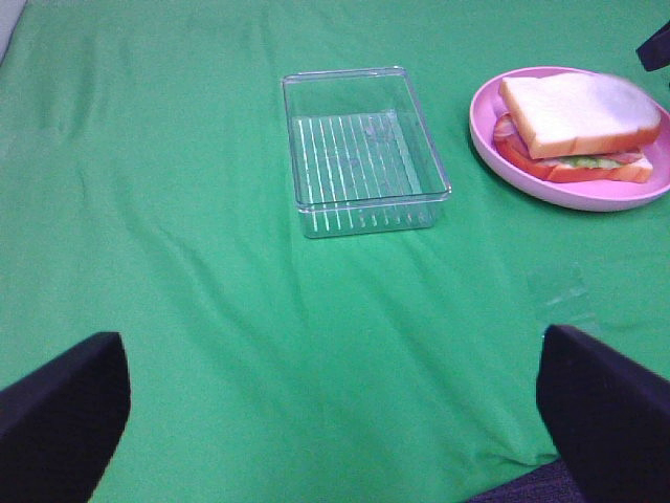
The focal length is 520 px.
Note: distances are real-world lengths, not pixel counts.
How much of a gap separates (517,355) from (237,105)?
0.394 metres

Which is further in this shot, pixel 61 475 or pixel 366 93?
pixel 366 93

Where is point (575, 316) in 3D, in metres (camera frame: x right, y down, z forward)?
(0.193, 0.071, 0.416)

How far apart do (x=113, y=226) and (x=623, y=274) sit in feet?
1.469

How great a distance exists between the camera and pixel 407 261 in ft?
1.473

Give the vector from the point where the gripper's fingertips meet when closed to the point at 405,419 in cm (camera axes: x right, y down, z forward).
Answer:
(5.0, 10.1, 23.9)

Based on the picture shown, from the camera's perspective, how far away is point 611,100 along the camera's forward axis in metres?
0.513

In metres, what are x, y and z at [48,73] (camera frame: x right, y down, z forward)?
(-0.337, -0.183, 0.619)

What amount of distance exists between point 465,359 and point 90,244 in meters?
0.329

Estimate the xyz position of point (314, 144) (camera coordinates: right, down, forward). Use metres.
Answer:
(-0.020, -0.090, 0.548)

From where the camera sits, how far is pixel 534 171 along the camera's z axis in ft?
1.636

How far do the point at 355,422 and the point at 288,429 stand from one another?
0.151 feet

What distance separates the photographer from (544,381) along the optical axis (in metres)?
0.119

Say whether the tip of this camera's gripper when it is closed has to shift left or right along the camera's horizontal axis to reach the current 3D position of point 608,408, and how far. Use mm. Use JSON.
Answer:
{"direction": "right", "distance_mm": 50}

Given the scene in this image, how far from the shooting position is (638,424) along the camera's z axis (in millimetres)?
87

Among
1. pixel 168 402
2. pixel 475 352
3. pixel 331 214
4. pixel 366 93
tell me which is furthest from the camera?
pixel 366 93

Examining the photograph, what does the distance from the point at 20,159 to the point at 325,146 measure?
30.7 centimetres

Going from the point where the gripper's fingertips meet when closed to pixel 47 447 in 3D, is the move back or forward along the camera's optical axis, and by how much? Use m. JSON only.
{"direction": "back", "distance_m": 0.032}

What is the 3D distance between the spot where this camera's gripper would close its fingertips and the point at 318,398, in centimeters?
26.3

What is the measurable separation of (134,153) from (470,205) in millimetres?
341

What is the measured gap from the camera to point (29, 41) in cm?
66.4

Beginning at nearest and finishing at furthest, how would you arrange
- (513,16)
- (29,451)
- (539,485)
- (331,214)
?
(29,451)
(539,485)
(331,214)
(513,16)

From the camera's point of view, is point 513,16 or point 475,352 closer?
point 475,352

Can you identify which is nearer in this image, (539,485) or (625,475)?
(625,475)

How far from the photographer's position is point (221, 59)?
64.8 cm

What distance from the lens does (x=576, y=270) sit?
445 mm

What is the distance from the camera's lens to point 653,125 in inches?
19.16
